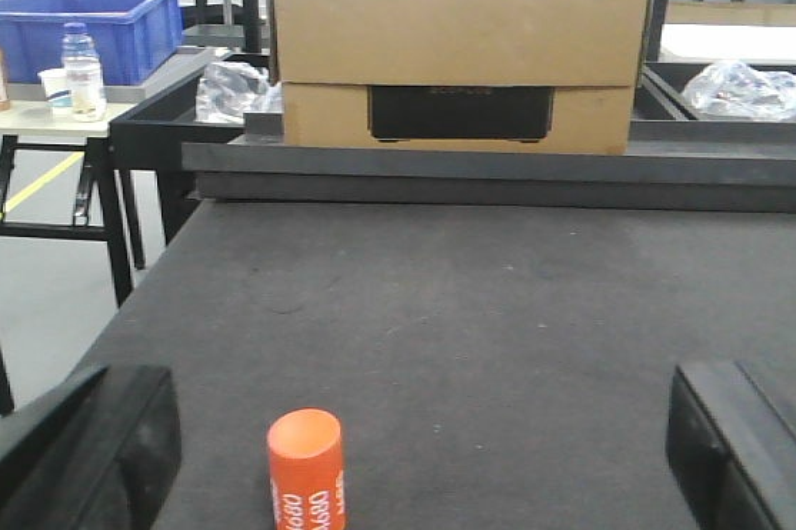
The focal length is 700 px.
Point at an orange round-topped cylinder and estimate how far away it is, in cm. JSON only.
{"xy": [305, 439], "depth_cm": 44.4}
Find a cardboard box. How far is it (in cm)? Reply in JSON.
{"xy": [430, 56], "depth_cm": 88.4}
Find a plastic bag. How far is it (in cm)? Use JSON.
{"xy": [729, 89], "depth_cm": 160.5}
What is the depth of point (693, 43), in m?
2.14
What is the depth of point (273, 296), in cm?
74.3
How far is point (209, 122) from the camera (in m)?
1.30
